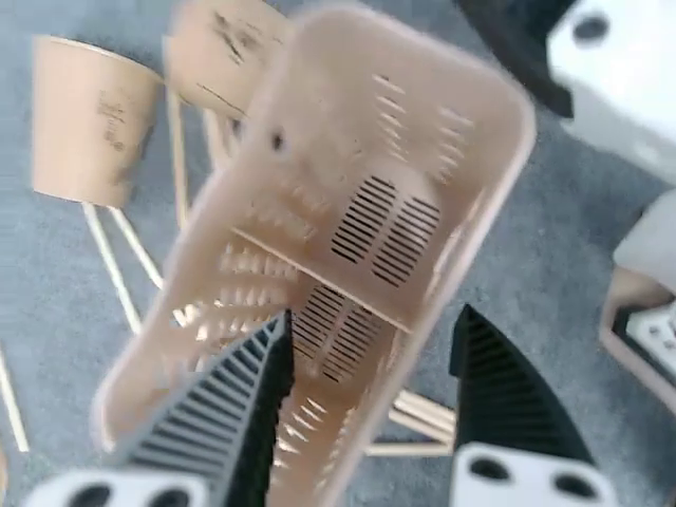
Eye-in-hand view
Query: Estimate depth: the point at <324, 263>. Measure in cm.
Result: About 29.5 cm.
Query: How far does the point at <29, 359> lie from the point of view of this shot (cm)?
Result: About 35.5 cm.
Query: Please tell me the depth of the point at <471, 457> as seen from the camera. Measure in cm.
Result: About 7.7 cm.
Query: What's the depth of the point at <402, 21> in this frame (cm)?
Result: About 29.9 cm.
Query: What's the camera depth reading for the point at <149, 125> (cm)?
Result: About 31.6 cm.
